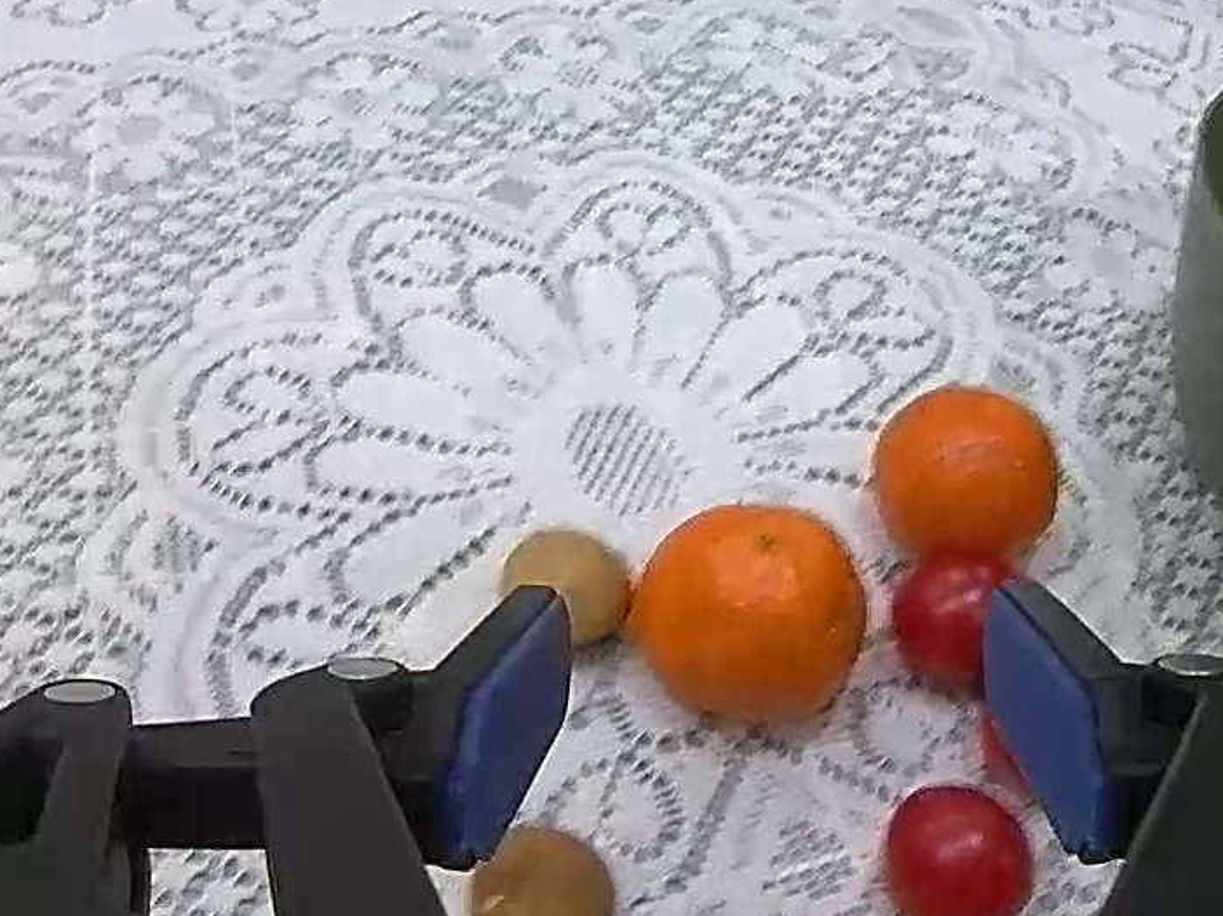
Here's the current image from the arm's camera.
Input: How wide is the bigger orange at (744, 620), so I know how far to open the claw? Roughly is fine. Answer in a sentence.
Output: It measures about 5 centimetres.
